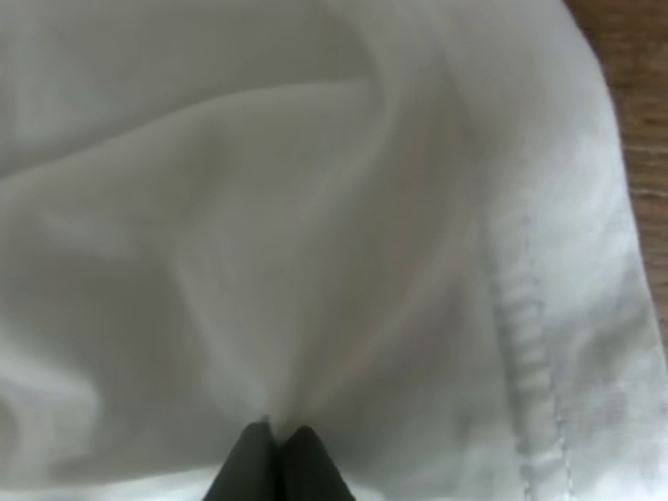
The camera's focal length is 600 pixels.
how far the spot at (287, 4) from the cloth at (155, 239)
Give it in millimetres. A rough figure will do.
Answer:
44 mm
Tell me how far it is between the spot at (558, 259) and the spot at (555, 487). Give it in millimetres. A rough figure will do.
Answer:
35 mm
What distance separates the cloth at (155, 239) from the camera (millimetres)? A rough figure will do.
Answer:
100 mm
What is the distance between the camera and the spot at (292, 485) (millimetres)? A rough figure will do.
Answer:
72 mm
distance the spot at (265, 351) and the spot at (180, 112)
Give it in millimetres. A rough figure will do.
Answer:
41 mm
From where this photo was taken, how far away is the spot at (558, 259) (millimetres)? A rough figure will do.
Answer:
88 mm
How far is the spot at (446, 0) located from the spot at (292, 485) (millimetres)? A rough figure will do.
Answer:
66 mm
